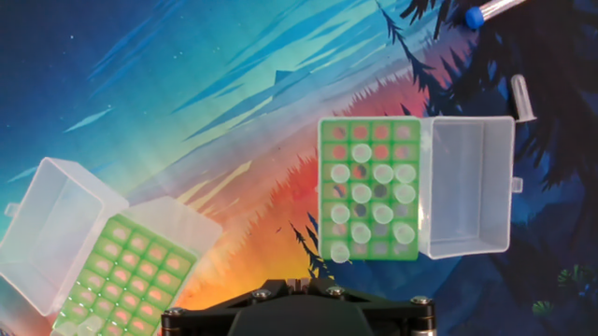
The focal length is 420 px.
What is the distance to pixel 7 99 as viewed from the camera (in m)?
0.497

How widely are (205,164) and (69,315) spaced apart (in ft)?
0.673

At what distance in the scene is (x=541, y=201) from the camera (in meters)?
0.494

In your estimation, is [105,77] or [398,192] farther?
[105,77]

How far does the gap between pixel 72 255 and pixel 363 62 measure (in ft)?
1.359

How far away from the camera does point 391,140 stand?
1.167 ft

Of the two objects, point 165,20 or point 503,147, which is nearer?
point 503,147

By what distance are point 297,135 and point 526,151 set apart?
26.4 cm

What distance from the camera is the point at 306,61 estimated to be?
483mm

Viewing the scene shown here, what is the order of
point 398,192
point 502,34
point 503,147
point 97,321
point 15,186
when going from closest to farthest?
1. point 398,192
2. point 97,321
3. point 503,147
4. point 502,34
5. point 15,186

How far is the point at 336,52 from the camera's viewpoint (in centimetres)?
48.1

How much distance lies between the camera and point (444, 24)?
1.554 ft

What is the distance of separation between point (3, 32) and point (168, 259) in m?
0.352

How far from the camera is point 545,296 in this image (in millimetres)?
507

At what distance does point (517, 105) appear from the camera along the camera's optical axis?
47.7cm

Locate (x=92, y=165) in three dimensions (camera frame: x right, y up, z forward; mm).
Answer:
(-250, 10, 504)

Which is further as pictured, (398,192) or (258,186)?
(258,186)

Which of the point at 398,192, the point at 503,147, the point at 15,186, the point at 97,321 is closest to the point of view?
the point at 398,192

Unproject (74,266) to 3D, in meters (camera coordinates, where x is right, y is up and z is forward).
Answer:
(-0.206, -0.083, 0.382)

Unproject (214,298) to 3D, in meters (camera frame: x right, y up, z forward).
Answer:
(-0.108, -0.152, 0.518)

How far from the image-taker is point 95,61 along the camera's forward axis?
1.607 ft

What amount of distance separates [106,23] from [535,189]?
1.741 feet

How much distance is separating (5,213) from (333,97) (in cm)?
41.9
